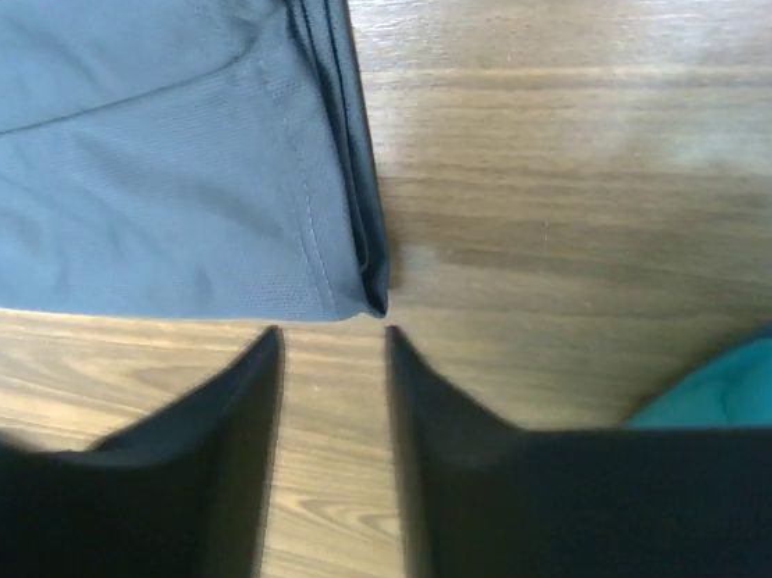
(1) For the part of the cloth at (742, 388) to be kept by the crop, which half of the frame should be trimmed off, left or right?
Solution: Left
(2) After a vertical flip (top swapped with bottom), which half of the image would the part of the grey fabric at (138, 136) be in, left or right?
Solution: Left
